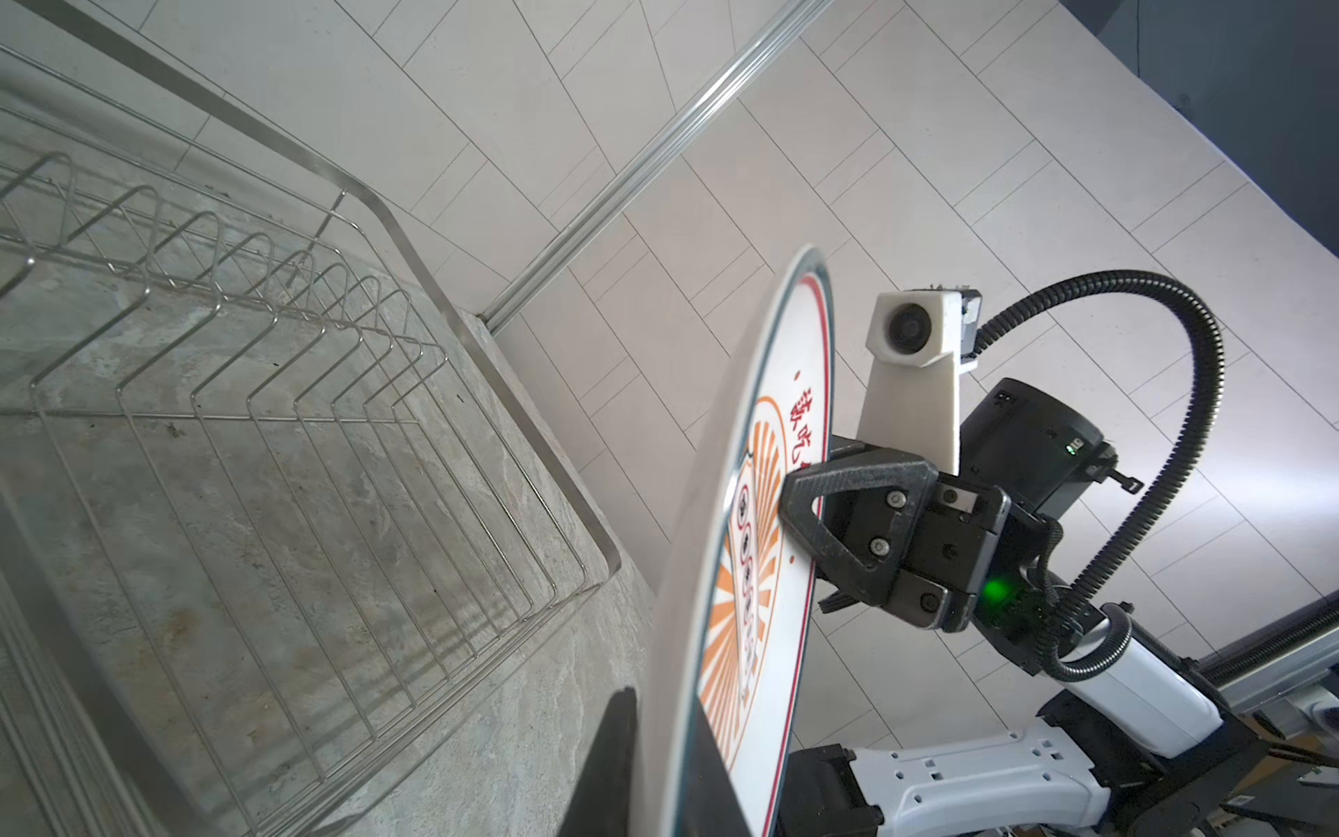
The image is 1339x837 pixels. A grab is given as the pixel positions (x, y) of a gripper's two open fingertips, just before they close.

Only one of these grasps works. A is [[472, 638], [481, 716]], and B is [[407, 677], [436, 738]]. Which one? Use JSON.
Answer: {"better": "A", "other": "misses"}

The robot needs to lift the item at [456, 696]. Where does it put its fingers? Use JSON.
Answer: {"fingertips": [[479, 645], [501, 681]]}

